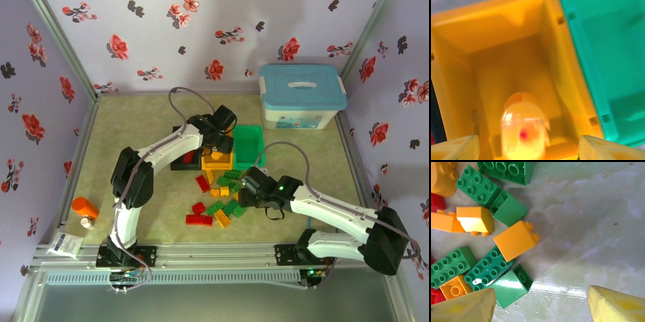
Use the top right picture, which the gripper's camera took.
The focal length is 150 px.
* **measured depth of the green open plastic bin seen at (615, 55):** 19.6 centimetres
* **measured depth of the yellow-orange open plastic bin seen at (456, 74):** 14.2 centimetres
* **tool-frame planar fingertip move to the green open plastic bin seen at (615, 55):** 11.8 centimetres right, then 1.6 centimetres up
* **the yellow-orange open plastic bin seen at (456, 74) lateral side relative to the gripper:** left
